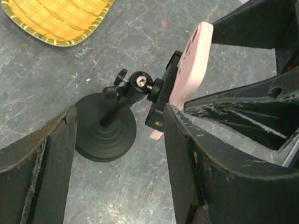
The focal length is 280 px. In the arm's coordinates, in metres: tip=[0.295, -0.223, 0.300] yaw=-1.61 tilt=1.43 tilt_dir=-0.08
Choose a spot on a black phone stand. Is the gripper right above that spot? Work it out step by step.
Black phone stand: at (105, 134)
Where the gripper would land: (65, 192)
Gap right in the picture ≈ 0.051 m
Gap up in the picture ≈ 0.084 m
Picture right, in the arm's axes = (cos(yaw), sin(yaw)) = (cos(-1.61), sin(-1.61)) = (-0.039, -0.999)
Picture up, in the arm's axes = (-sin(yaw), cos(yaw)) = (0.999, -0.039)
Move = gap right × picture right + gap up × picture up = 0.051 × (-0.039, -0.999) + 0.084 × (0.999, -0.039) = (0.082, -0.054) m
Target = tip + move = (0.295, -0.223) + (0.082, -0.054) = (0.377, -0.277) m
Length of the move = √(0.082² + (-0.054)²) = 0.098 m
Lined up (within 0.02 m)? 0.098 ≥ 0.02, so no
